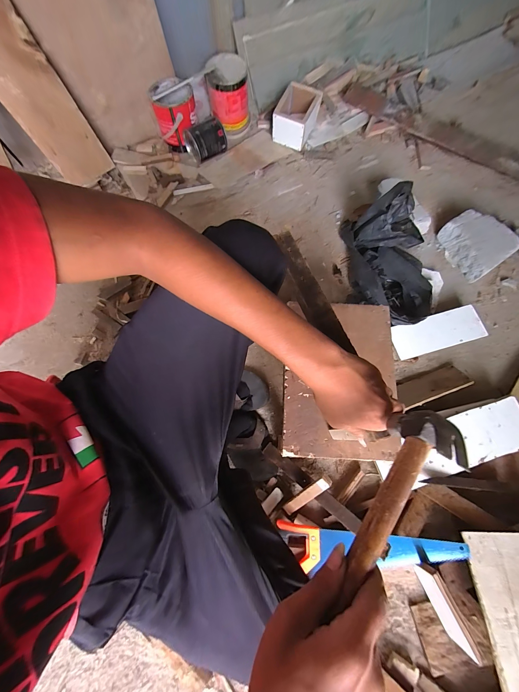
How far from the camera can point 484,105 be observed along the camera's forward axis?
1072 millimetres

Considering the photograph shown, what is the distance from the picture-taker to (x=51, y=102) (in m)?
0.782

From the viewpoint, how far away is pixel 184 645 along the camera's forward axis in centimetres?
37.1

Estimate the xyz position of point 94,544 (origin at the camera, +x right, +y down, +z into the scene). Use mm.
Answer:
(-175, 210, 274)

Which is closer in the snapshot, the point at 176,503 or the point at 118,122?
the point at 176,503

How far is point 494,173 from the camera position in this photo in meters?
0.959

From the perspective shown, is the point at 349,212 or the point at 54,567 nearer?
the point at 54,567

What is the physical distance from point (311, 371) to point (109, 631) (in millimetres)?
436

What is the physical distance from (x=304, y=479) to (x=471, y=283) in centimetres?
79.9

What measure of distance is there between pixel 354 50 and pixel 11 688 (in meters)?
1.747

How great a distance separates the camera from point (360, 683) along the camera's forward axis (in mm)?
156

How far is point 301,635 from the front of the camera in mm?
176

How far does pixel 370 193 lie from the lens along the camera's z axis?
93.8cm

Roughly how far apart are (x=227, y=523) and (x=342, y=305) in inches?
18.50

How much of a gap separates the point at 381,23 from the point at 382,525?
1.711 metres

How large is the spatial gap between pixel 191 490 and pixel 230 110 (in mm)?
1262

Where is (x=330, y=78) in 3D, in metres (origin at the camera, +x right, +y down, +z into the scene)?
(0.289, -1.093, 1.059)

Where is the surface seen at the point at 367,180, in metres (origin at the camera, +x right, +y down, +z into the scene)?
(0.404, -0.618, 0.968)

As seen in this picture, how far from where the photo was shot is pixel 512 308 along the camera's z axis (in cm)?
80.5

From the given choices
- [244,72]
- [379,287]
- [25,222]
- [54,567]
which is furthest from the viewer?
[244,72]

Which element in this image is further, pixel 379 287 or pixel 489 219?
pixel 489 219

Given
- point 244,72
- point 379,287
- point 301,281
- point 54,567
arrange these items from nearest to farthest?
point 54,567
point 301,281
point 379,287
point 244,72

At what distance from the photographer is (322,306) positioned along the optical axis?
1.213 ft
